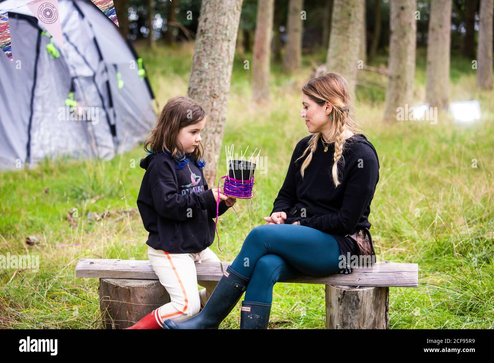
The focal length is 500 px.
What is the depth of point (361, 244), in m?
2.879
